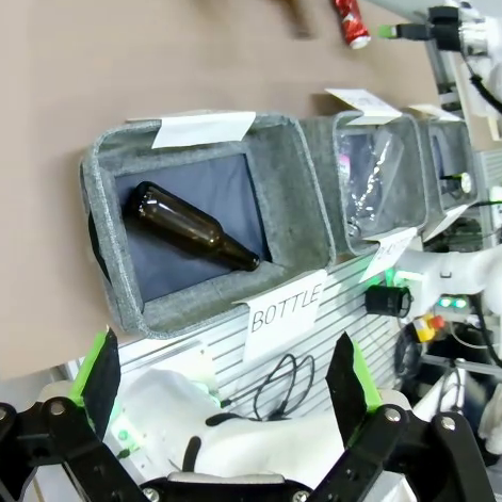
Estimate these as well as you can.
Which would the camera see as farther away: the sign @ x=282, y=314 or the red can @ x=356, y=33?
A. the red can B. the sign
A
